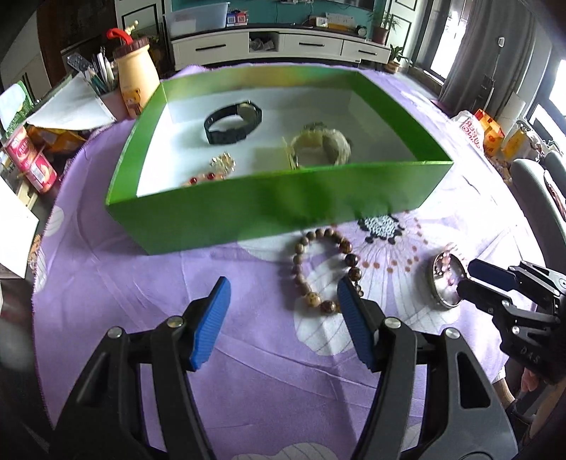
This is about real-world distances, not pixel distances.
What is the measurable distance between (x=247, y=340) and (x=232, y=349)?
0.013 m

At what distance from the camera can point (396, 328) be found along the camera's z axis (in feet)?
0.227

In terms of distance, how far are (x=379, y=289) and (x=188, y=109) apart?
0.310 m

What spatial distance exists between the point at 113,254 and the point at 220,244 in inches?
4.32

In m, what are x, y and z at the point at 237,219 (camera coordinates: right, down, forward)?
(-0.031, -0.003, 0.147)

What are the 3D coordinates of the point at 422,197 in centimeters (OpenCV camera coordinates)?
(14.3, -2.7, 18.9)

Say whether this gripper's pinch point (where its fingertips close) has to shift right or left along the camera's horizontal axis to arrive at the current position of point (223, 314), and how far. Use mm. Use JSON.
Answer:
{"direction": "left", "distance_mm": 31}

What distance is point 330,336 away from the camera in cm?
14.2

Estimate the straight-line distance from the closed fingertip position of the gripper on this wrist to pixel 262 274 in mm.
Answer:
37

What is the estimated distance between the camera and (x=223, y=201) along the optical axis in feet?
0.415

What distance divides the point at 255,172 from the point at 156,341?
183 mm

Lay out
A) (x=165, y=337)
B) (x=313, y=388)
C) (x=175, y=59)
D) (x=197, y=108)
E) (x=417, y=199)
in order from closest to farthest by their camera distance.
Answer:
1. (x=165, y=337)
2. (x=313, y=388)
3. (x=417, y=199)
4. (x=197, y=108)
5. (x=175, y=59)

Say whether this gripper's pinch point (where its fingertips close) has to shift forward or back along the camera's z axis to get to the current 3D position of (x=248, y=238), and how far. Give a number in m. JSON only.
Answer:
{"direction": "forward", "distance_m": 0.044}

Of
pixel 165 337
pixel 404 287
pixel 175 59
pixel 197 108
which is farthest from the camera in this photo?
pixel 175 59

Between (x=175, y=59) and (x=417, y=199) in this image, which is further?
(x=175, y=59)

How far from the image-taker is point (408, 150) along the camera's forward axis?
0.204m

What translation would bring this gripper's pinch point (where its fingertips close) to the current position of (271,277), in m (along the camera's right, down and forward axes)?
(-0.009, 0.006, 0.033)

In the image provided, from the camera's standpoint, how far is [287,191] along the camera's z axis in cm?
13.3

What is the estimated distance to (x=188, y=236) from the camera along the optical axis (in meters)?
0.150

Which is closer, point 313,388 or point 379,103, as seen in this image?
point 313,388

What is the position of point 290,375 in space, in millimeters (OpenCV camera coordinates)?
(5, 105, 125)

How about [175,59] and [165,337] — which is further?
[175,59]

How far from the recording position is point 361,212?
183mm

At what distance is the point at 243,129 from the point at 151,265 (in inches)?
6.91

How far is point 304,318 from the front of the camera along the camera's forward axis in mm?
148

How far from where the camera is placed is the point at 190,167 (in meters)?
0.215

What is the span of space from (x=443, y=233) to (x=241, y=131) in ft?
0.848
